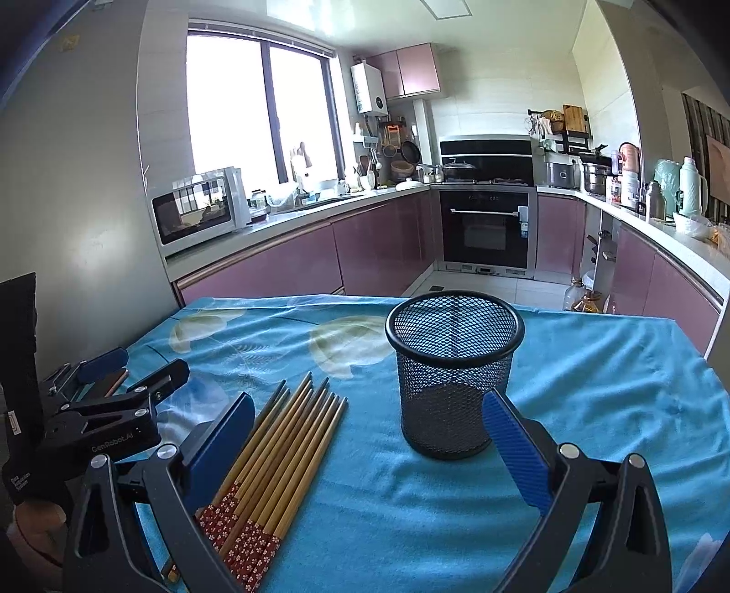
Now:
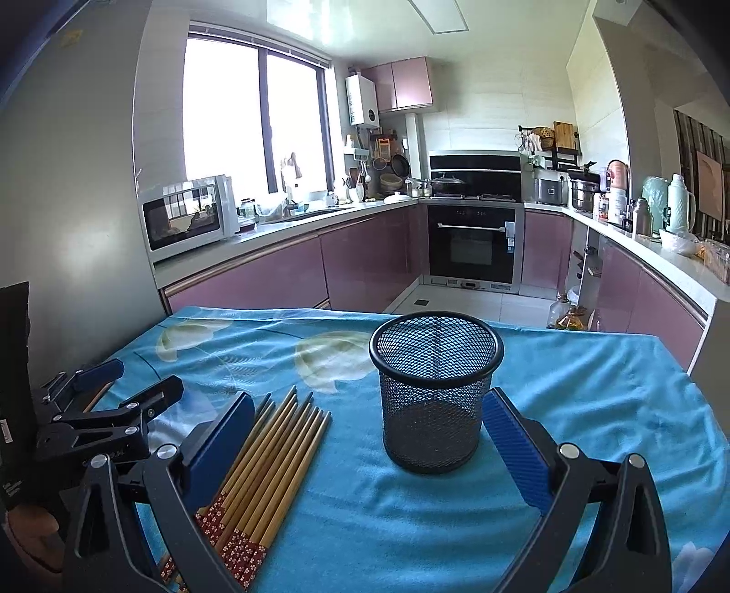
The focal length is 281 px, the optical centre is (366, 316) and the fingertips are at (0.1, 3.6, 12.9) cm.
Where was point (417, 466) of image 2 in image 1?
[436, 452]
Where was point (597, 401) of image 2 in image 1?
[616, 384]
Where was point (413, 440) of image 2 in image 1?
[431, 425]
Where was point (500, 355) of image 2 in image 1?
[521, 333]
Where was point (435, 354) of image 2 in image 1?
[452, 335]
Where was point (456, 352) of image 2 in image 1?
[474, 333]
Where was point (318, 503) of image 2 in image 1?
[333, 492]
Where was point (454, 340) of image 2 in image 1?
[472, 320]
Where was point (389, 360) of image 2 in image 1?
[406, 341]
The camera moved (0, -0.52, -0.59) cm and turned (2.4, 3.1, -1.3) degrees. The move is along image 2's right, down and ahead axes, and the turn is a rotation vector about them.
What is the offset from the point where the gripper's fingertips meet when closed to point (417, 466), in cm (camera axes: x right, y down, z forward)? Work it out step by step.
Match in image 1: (436, 452)
Lens distortion: too large to triangulate
Depth by eye ≈ 18.8 cm
Right of the camera ≈ 3.9 cm
Down from the camera ≈ 11.4 cm
Offset = (right, down, depth) − fingertips = (3.9, 11.4, 18.8) − (0.1, 3.6, 12.9) = (3.8, 7.8, 5.9) cm
If I closed now, would that point be between the fingertips? no
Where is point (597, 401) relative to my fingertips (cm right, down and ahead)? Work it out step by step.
Match in image 1: (616, 384)
Lens distortion: too large to triangulate
Depth by eye ≈ 20.7 cm
Right of the camera ≈ 23.9 cm
Down from the camera ≈ 8.8 cm
Offset = (right, down, depth) − fingertips = (23.9, 8.8, 20.7) − (0.1, 3.6, 12.9) = (23.8, 5.2, 7.8) cm
If I closed now, would that point be between the fingertips? no
